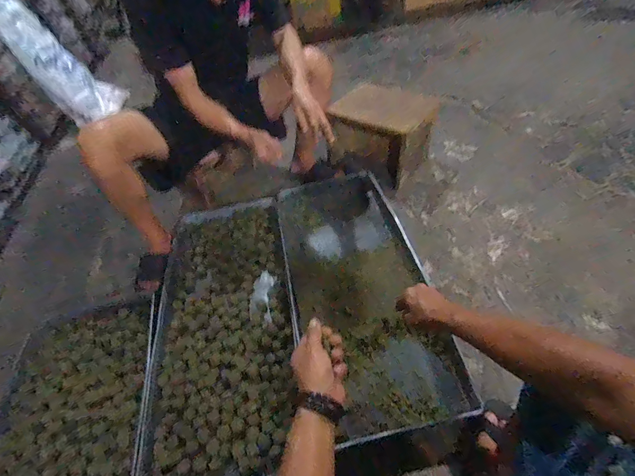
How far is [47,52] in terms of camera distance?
152.8cm

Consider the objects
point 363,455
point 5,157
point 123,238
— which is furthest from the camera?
point 5,157

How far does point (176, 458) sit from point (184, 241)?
0.621 m

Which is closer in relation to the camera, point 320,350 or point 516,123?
point 320,350

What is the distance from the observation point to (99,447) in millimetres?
706

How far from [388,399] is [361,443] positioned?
0.366ft

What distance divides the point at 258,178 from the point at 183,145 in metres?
0.307

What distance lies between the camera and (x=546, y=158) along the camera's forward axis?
1.261 m

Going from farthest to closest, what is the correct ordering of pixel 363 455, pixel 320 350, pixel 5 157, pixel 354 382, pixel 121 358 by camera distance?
pixel 5 157
pixel 121 358
pixel 354 382
pixel 363 455
pixel 320 350

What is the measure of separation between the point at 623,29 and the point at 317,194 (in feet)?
3.368

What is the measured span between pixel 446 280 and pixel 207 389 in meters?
0.713

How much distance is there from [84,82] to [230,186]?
3.901 feet

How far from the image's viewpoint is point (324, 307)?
2.821 ft

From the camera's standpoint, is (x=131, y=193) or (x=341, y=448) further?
(x=131, y=193)

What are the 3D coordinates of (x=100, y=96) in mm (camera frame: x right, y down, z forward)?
(-1232, -804, 1756)

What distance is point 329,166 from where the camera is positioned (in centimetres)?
124.1

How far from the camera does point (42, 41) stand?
4.933 feet

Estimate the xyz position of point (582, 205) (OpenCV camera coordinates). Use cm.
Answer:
(101.1, -12.2, 117.8)

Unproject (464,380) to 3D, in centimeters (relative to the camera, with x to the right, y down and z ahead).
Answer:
(33.2, 32.3, 70.0)

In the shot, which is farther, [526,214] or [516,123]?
[516,123]

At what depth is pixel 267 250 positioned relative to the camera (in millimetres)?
1016

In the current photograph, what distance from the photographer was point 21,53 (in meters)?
1.462

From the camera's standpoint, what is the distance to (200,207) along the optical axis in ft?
3.927
